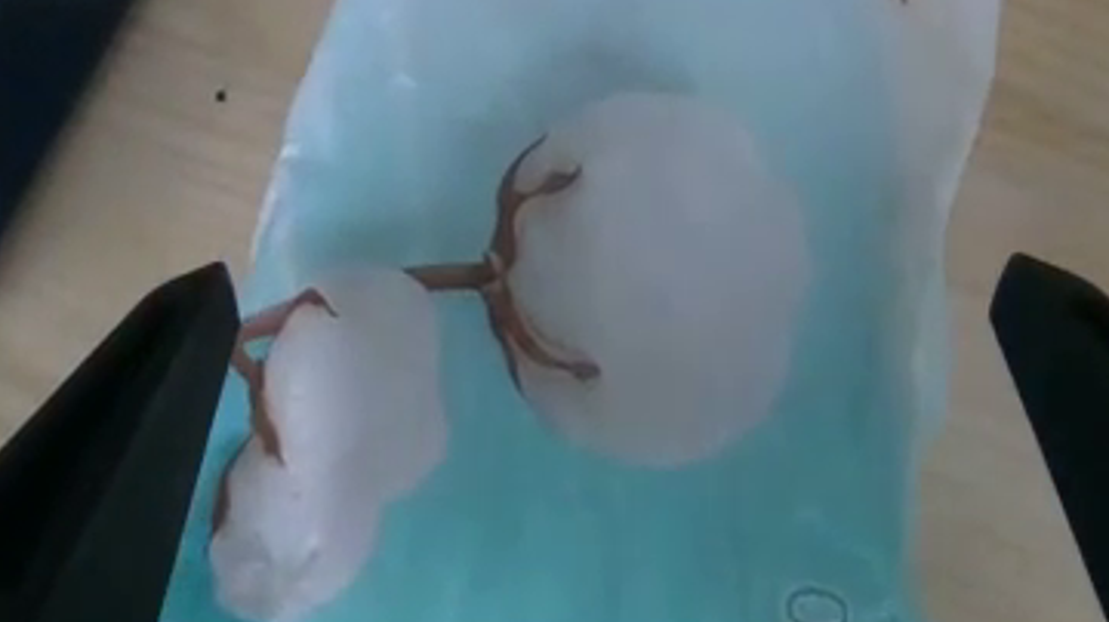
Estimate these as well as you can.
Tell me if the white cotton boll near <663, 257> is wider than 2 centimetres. Yes.
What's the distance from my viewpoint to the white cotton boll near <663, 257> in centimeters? 13.4 centimetres.
